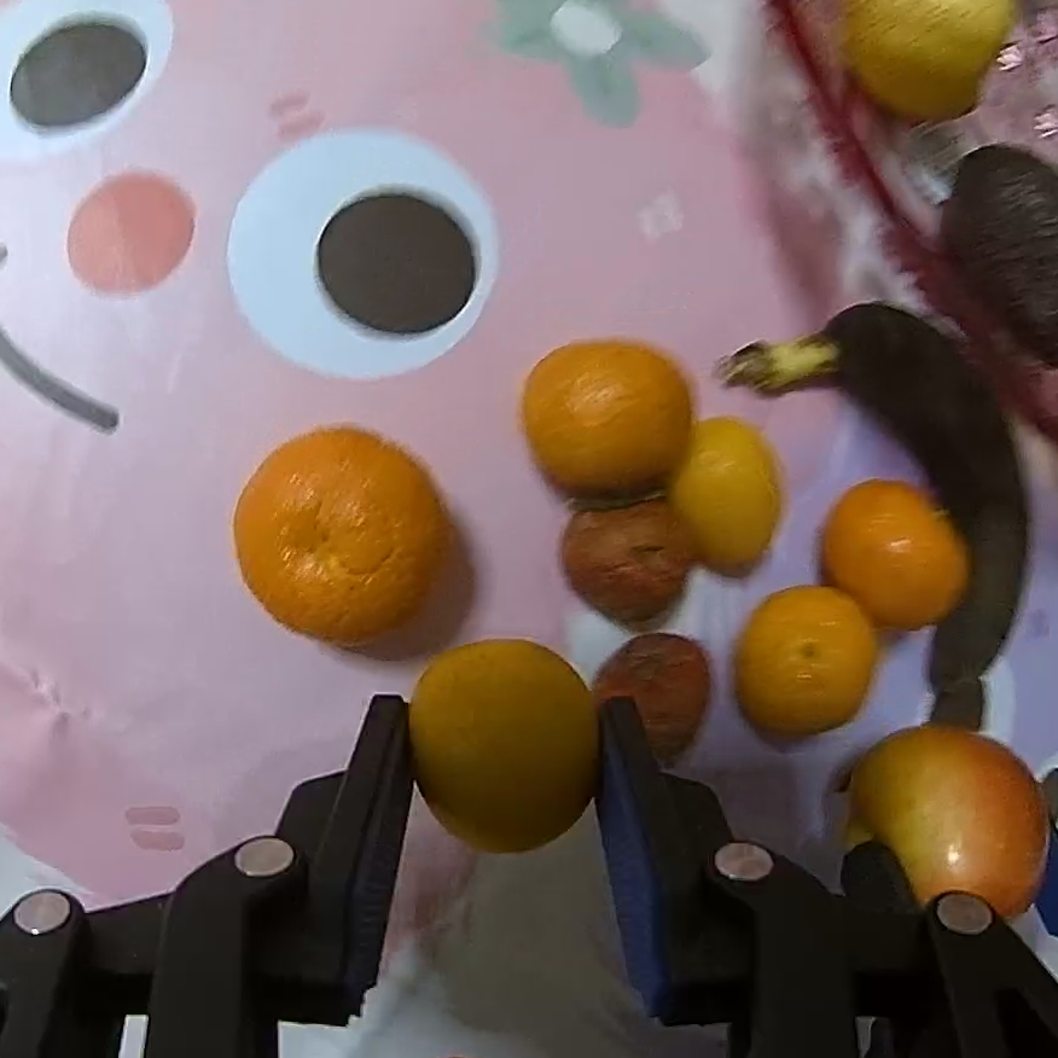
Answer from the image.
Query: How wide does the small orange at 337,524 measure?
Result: 4.3 centimetres.
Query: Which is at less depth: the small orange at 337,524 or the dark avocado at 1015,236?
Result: The small orange.
